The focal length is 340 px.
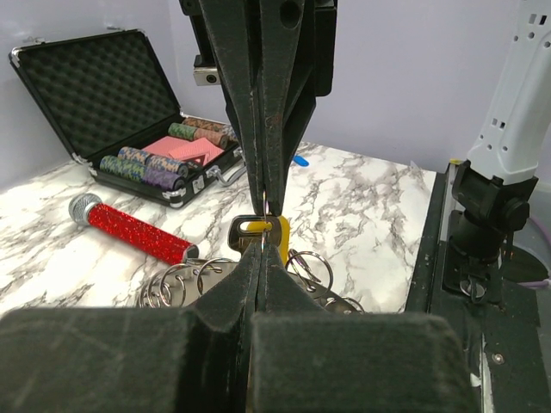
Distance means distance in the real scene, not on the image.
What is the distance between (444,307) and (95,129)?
0.678 meters

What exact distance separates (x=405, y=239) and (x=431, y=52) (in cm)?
39.0

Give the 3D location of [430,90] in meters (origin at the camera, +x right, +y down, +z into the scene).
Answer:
(0.315, -0.248, 0.692)

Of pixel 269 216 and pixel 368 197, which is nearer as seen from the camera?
pixel 269 216

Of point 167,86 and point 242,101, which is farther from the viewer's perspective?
point 167,86

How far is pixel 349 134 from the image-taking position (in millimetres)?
813

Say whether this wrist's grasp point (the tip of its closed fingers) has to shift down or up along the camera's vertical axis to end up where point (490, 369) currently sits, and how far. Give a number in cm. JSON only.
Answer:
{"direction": "down", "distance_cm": 15.4}

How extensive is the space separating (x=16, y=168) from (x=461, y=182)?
771 millimetres

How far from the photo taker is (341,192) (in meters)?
0.645

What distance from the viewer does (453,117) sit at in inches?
27.62

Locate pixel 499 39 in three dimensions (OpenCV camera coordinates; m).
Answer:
(0.401, -0.310, 0.602)

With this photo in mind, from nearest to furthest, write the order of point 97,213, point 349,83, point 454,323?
point 454,323 → point 97,213 → point 349,83

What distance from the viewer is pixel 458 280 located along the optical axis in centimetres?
45.9

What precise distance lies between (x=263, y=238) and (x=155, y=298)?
0.328 meters

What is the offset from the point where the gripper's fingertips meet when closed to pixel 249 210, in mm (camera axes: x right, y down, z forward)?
(-43, -19, 439)

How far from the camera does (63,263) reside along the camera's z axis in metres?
0.470

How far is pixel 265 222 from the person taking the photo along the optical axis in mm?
154

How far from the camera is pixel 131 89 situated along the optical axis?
724 mm

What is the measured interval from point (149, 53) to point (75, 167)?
12.04 inches

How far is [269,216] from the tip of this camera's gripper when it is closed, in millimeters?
17

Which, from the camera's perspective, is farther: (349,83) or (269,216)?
(349,83)

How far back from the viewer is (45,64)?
1.914 ft

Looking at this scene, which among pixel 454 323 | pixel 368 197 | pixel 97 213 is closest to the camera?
pixel 454 323

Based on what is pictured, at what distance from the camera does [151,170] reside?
1.960ft

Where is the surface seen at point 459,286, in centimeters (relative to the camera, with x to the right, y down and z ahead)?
(24.4, 10.3, 44.9)

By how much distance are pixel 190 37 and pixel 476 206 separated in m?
0.781

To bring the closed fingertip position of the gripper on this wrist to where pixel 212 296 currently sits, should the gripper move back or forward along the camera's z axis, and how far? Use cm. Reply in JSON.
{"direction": "back", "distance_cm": 6.1}
